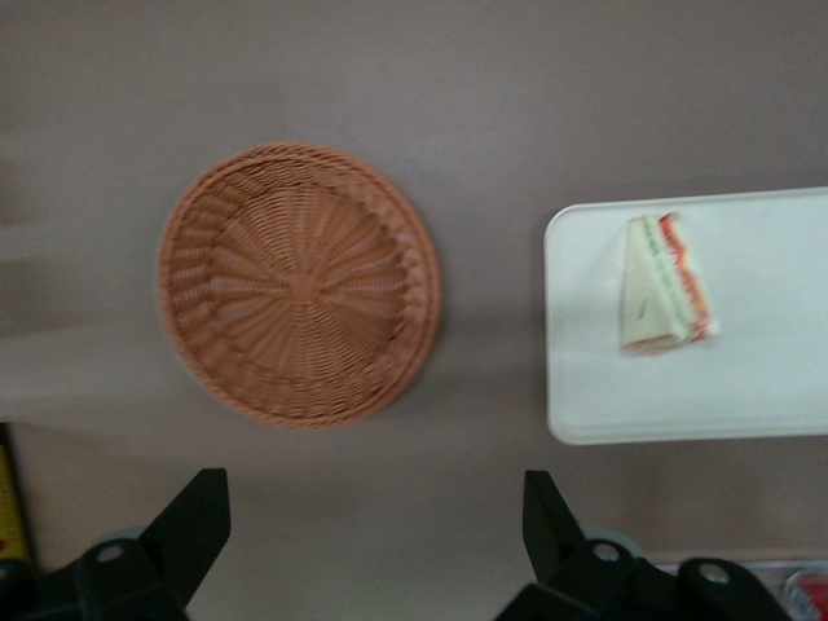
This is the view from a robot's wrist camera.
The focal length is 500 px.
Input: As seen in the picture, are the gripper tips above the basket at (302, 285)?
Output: No
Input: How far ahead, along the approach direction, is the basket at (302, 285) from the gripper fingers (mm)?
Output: 394 mm
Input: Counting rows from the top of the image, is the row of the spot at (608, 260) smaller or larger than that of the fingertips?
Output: Smaller
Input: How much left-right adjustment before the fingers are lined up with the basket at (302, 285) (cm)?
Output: Left: 11.2 cm
